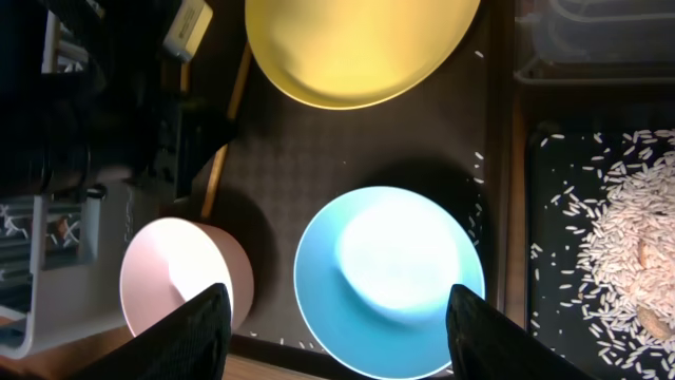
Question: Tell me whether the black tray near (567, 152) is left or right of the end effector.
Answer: right

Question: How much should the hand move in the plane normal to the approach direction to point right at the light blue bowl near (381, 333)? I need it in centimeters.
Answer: 3.3 cm right; 12.5 cm down

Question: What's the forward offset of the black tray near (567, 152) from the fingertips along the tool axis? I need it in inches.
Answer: 5.3 in

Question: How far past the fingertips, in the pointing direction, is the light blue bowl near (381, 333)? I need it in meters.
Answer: 0.109 m

